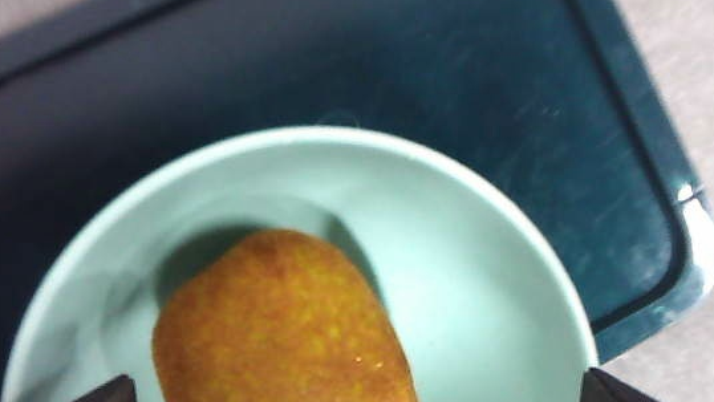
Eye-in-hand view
To put the teal-green bowl at (485, 284) at the image centre by sliding the object itself, should it move right or left?
Left.
If this image were projected onto a see-through screen, is the teal-green bowl at (485, 284) on the right or left for viewers on the projector's side?
Right.
